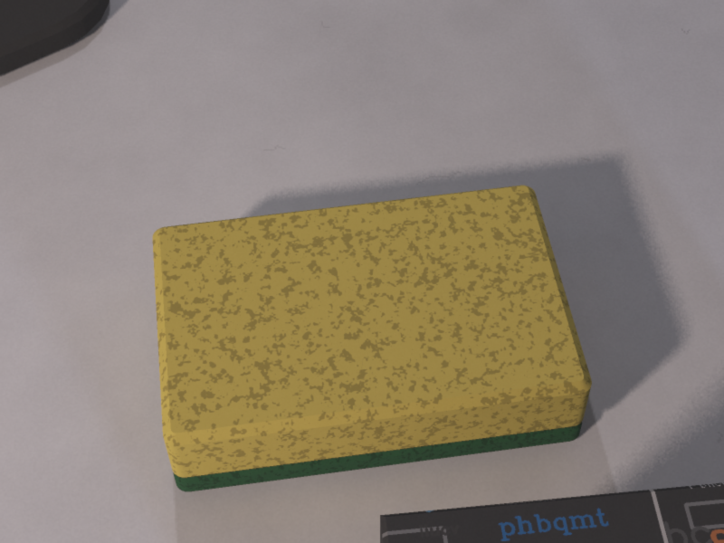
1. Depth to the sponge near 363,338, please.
11.3in
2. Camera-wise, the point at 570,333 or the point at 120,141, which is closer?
The point at 570,333
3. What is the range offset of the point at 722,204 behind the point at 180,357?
2.3in
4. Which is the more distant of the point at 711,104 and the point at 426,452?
The point at 711,104
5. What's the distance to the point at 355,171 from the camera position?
13.9in
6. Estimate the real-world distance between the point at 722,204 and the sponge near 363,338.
4.6in
